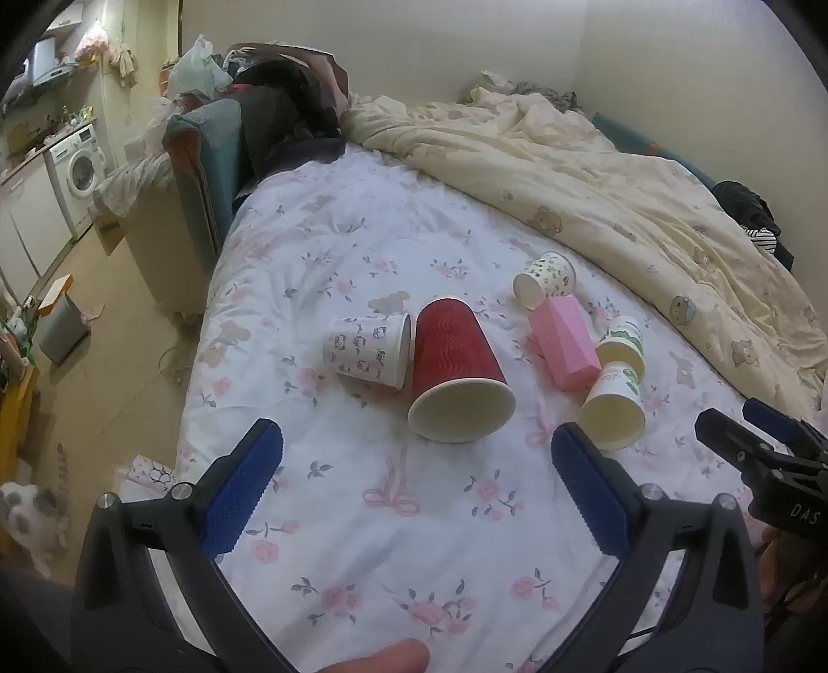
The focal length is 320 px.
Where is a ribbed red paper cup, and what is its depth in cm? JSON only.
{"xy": [461, 396], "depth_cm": 23.1}
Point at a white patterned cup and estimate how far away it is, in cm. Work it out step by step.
Pixel: (369, 349)
Opposite edges: (362, 379), (370, 316)
Span in pixels = sqrt((370 - 362)**2 + (379 - 316)**2) = 64 px
Real span ~ 5.6 cm
Distance = focal length * real span / span in pixels = 320 * 5.6 / 64 = 28.0 cm
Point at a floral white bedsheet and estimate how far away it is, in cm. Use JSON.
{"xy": [381, 536], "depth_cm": 20.6}
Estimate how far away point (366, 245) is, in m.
0.452
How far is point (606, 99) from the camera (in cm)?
105.6
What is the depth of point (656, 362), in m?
0.350
